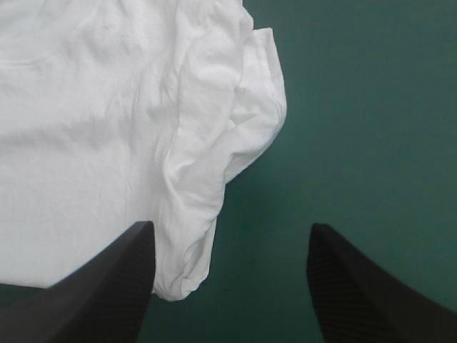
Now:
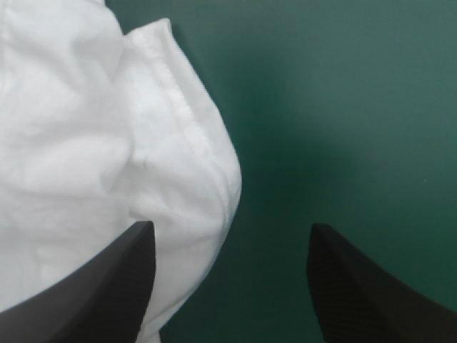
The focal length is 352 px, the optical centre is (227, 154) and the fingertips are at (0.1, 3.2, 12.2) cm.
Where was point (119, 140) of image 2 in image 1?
[237, 73]
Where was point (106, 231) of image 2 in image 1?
[226, 110]
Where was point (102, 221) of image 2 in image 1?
[225, 104]
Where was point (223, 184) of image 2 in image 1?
[280, 108]
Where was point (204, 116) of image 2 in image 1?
[275, 78]
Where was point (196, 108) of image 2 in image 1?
[273, 73]
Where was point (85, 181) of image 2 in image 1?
[222, 82]
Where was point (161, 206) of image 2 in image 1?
[246, 112]
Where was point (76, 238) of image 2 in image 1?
[207, 111]
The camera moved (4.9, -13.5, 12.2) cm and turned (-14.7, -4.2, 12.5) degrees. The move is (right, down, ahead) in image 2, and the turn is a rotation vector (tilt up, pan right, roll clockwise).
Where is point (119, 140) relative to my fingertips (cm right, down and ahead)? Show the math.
Match in image 1: (237, 73)
Lens distortion: small
Corrected for the turn = (237, 73) rotated by (14.7, 4.2, -12.5) degrees = (235, -33)
Parallax in y = -33 − 140 = -173 px
Pixels from centre = -33 − 154 = -187 px
Depth = (focal length × move down − pixels from centre × move ahead) / parallax = (352 × (-13.5) − (-187) × 12.2) / (-173) = (-4752 − (-2281.4)) / (-173) = -2470.6 / (-173) = 14.3 cm
Right of the camera = (x − centre x) × depth / focal length = (119 − 227) × 14.3 / 352 = -4.4 cm
Down from the camera = (y − centre y) × depth / focal length = (140 − 154) × 14.3 / 352 = -0.6 cm
From the fingertips = (right, down, depth) − fingertips = (-4.4, -0.6, 14.3) − (0.1, 3.2, 12.2) = (-4.5, -3.8, 2.1) cm
Between the fingers? no
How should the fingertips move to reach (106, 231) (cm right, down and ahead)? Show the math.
Match in image 1: (226, 110)
Lens distortion: small
Corrected for the turn = (226, 110) rotated by (14.7, 4.2, -12.5) degrees = (232, 12)
Parallax in y = 12 − 231 = -219 px
Pixels from centre = 12 − 154 = -142 px
Depth = (focal length × move down − pixels from centre × move ahead) / parallax = (352 × (-13.5) − (-142) × 12.2) / (-219) = (-4752 − (-1732.4)) / (-219) = -3019.6 / (-219) = 13.8 cm
Right of the camera = (x − centre x) × depth / focal length = (106 − 227) × 13.8 / 352 = -4.7 cm
Down from the camera = (y − centre y) × depth / focal length = (231 − 154) × 13.8 / 352 = 3.0 cm
From the fingertips = (right, down, depth) − fingertips = (-4.7, 3.0, 13.8) − (0.1, 3.2, 12.2) = (-4.8, -0.2, 1.6) cm
Between the fingers? no
